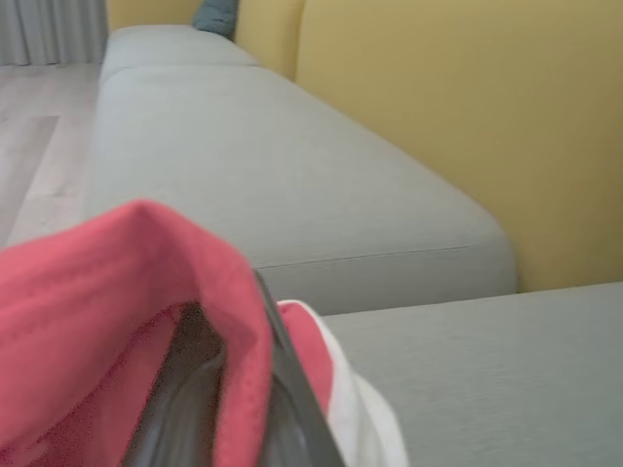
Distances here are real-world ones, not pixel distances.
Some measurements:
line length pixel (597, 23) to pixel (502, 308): 380 mm
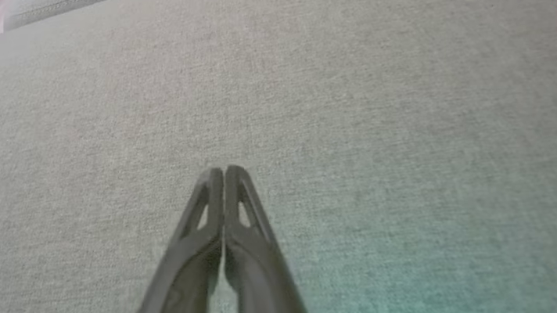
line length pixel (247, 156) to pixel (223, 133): 19 mm
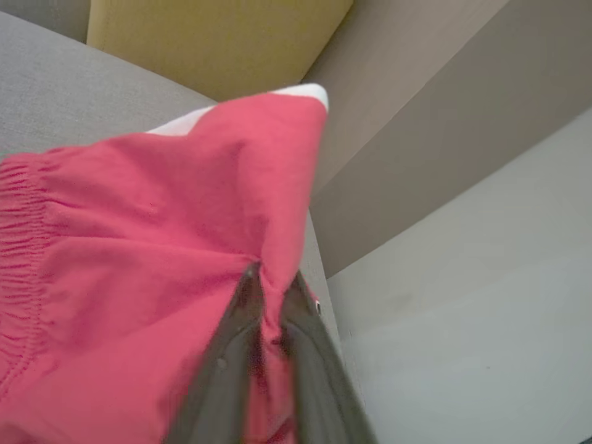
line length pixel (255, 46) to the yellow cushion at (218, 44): 49 mm
